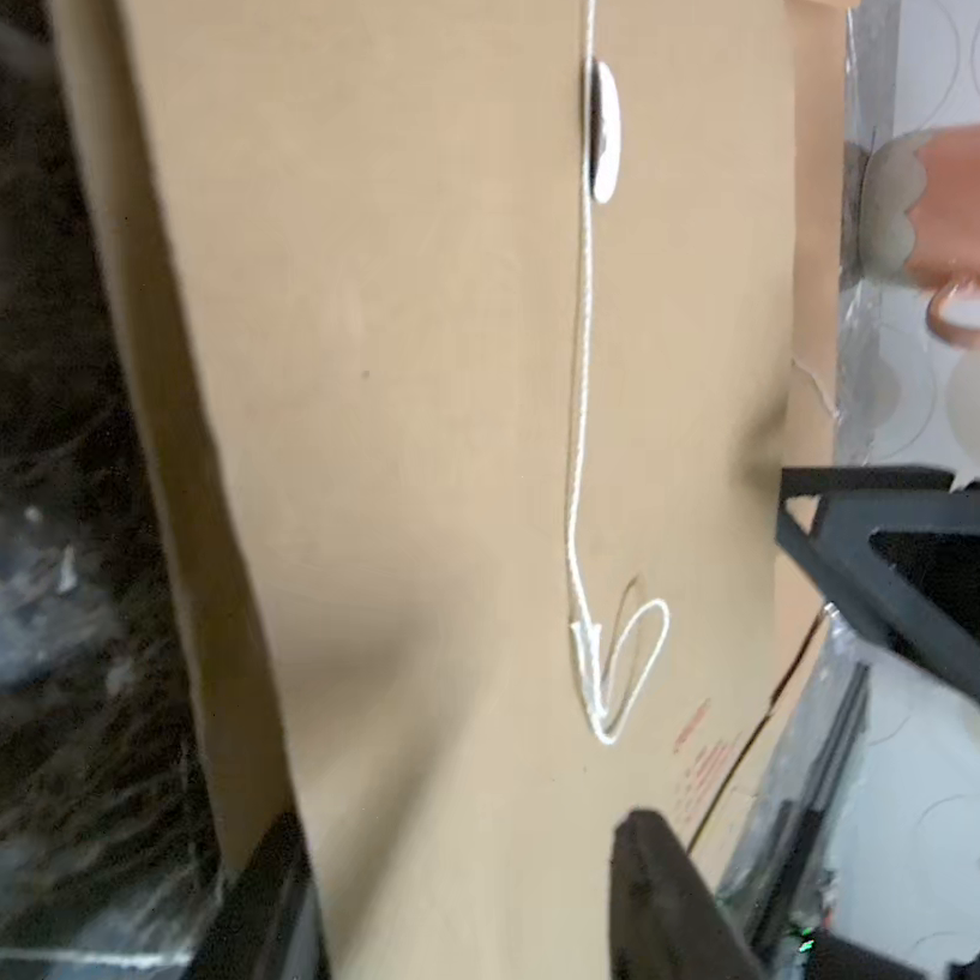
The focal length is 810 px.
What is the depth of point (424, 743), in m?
0.124
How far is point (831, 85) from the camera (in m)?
0.334
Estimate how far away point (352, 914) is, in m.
0.110
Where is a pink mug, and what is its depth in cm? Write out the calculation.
Pixel: (959, 192)
Opposite edges: (965, 126), (965, 347)
Size in pixels = 347 - 126 = 221 px
Actual size ≈ 11.0 cm
Depth = focal length · actual size / size in pixels = 810 · 11.0 / 221 = 40.3 cm
